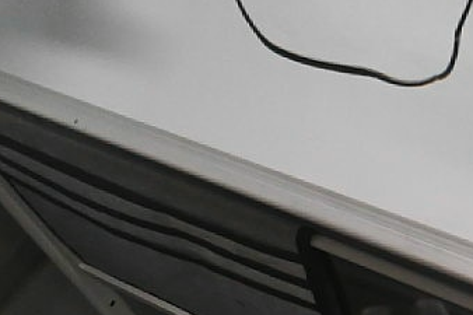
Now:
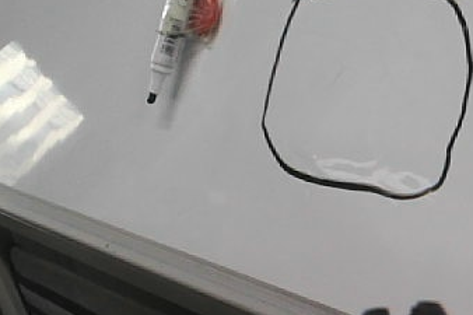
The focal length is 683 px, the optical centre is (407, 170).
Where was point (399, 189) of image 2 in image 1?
[402, 75]
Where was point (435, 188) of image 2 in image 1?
[443, 76]
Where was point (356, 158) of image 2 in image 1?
[350, 38]
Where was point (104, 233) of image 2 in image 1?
[68, 107]
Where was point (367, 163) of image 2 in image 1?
[363, 43]
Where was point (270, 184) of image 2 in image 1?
[253, 61]
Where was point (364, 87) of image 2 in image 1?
out of view
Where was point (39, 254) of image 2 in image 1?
out of view
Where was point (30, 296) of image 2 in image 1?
out of view
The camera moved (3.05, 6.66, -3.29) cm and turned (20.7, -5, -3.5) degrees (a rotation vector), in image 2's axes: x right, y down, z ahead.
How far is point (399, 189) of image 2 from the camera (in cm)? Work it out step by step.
Match in image 1: (402, 75)
Lens distortion: small
With the camera's turn undone = (402, 75) rotated by (-20.7, 5, 3.5) degrees = (461, 327)
Parallax in y = 327 - 189 = 138 px
Pixels from centre = 327 - 170 = 157 px
Depth = (focal length * move down - pixels from centre * move ahead) / parallax = (683 * 6.66 - 157 * (-3.29)) / 138 = (4548.78 - (-516.53)) / 138 = 5065.31 / 138 = 36.7 cm
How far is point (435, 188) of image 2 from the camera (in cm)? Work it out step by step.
Match in image 1: (443, 76)
Lens distortion: small
With the camera's turn undone = (443, 76) rotated by (-20.7, 5, 3.5) degrees = (503, 331)
Parallax in y = 331 - 188 = 143 px
Pixels from centre = 331 - 170 = 161 px
Depth = (focal length * move down - pixels from centre * move ahead) / parallax = (683 * 6.66 - 161 * (-3.29)) / 143 = (4548.78 - (-529.69)) / 143 = 5078.47 / 143 = 35.5 cm
